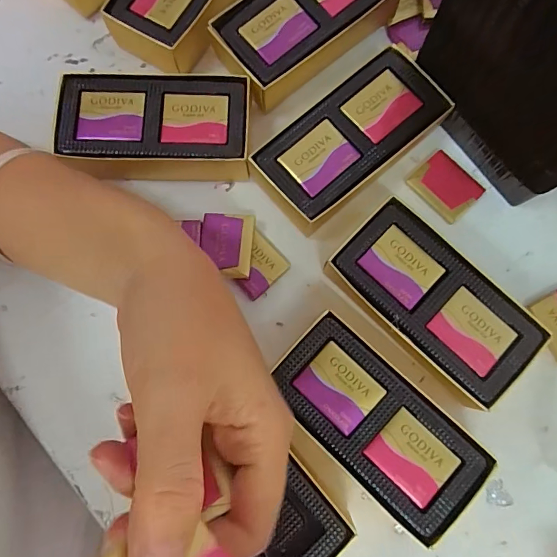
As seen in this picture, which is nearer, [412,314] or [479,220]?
[412,314]

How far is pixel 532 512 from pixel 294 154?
243 mm

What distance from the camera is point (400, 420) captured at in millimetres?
212

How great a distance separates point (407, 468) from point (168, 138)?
0.740 feet

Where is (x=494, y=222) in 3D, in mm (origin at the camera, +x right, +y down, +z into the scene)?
(138, -36, 263)

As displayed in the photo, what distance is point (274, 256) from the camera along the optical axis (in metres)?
0.256

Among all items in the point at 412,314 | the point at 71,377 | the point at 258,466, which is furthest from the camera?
the point at 71,377

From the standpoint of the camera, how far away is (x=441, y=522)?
20.1 cm

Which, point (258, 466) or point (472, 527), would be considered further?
point (472, 527)

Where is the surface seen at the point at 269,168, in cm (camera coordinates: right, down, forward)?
(-0.6, -6.4, 24.1)

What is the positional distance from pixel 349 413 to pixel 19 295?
0.698ft

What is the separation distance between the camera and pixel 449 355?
0.219 m

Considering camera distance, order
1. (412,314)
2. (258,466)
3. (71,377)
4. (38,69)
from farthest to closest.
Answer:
1. (38,69)
2. (71,377)
3. (412,314)
4. (258,466)

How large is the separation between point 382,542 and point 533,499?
89mm

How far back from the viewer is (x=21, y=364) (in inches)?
9.88

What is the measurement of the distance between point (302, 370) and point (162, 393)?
0.112 metres

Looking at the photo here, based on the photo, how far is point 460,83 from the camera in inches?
9.16

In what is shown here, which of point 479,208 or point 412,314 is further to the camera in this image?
point 479,208

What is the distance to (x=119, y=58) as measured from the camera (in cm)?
29.0

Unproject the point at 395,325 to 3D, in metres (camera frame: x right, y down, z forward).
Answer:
(0.062, 0.025, 0.220)

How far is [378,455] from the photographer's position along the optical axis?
8.26 inches

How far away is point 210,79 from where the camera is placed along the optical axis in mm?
252

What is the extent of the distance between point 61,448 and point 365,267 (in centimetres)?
20.3
